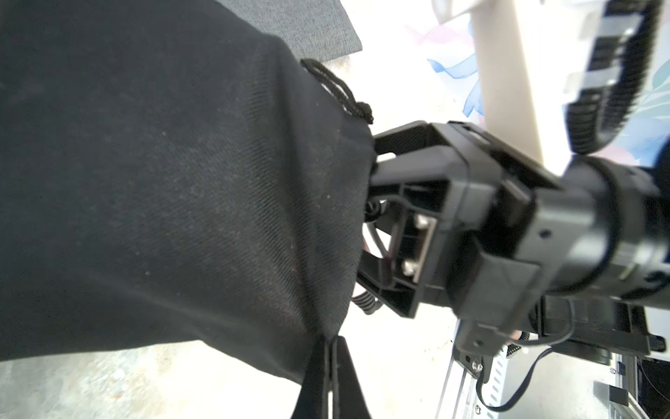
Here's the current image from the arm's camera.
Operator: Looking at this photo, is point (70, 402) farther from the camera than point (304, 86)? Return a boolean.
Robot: True
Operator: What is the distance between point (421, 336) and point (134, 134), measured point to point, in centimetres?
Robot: Approximately 32.2cm
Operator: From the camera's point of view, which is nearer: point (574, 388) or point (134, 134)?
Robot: Point (134, 134)
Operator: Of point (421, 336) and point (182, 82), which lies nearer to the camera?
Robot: Point (182, 82)
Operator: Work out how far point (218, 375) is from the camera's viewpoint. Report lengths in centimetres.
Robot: Approximately 18.3cm
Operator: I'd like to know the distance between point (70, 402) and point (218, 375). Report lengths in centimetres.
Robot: Approximately 8.4cm
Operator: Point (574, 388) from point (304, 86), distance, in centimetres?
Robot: Approximately 69.4cm
